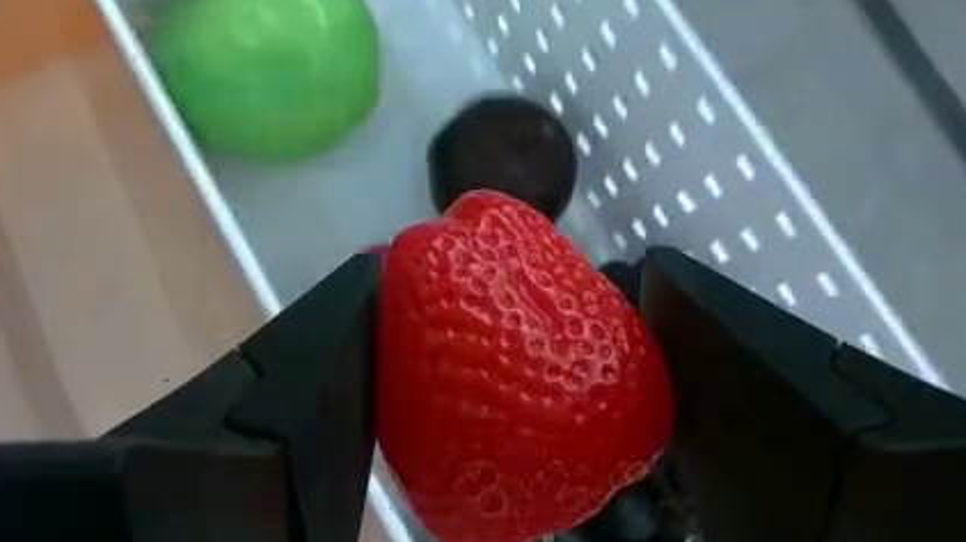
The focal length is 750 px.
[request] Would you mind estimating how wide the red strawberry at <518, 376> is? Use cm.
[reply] 3.6 centimeters.
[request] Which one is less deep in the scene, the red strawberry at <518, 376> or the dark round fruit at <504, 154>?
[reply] The red strawberry.
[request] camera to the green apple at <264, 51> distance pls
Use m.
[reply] 0.238 meters.
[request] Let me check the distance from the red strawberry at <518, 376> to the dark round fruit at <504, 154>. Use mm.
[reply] 182 millimeters.
